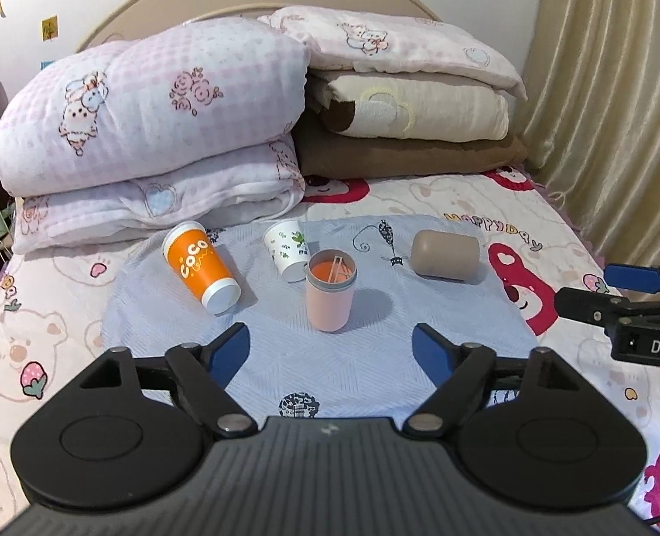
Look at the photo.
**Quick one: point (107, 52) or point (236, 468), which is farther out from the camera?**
point (107, 52)

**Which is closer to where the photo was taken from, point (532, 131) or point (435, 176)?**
point (435, 176)

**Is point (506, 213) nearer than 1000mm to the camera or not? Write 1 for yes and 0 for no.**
1

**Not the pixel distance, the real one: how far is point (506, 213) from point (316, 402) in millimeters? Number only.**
630

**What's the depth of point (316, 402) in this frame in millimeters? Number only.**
382

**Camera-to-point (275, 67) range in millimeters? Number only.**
435

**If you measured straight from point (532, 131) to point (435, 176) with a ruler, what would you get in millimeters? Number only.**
716

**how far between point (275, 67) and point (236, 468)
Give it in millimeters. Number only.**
525

